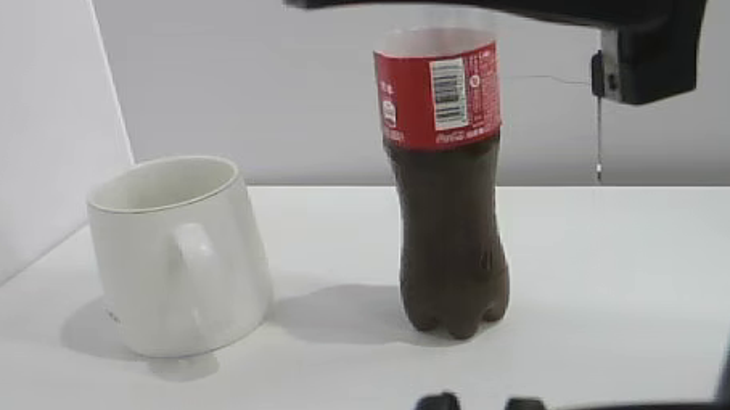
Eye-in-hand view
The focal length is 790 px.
Turn the photo upside down with a half-turn. Is the cola bottle at [434, 74] then to the right or left of the handle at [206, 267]?
Left
Were this image turned on its side clockwise, would the white mug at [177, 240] be shown below or above the cola bottle at [434, 74]?
Above
Suppose a drawer is sized exactly for the white mug. Could the handle go in it?
Yes
When packing a bag, which of the handle or the cola bottle at [434, 74] is the less bulky item to fit in?
The handle
